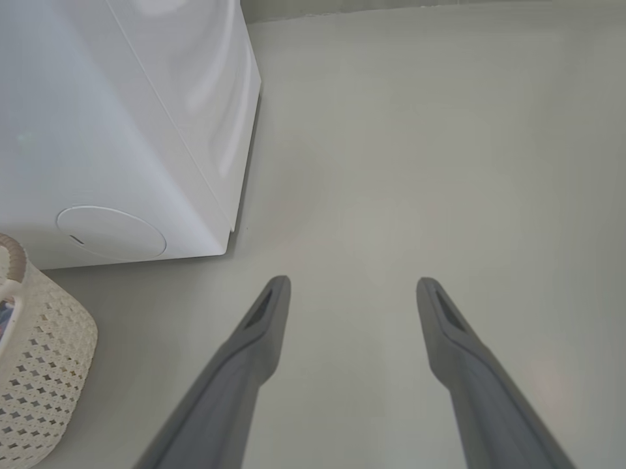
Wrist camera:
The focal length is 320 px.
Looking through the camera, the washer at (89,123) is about 0.257 meters away.
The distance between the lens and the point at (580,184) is 0.414 meters.
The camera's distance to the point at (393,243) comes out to 0.409 meters.
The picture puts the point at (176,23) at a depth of 0.338 meters.
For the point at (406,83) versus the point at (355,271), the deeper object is the point at (406,83).
